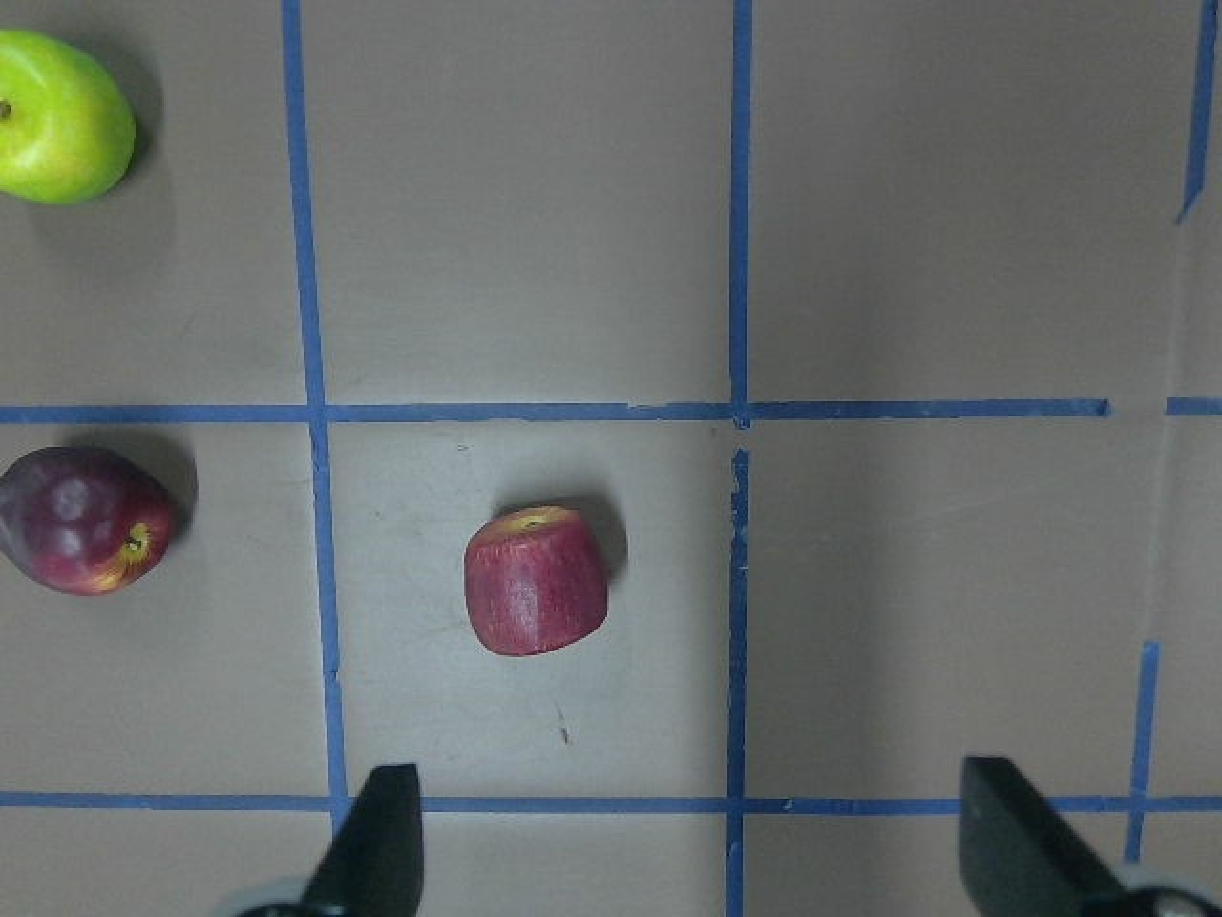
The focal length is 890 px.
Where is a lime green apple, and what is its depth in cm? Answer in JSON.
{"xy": [60, 115], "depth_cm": 42.3}
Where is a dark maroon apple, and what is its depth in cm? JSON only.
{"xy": [79, 518], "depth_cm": 45.1}
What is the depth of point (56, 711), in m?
0.533
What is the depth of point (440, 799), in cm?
53.7
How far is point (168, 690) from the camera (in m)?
0.530
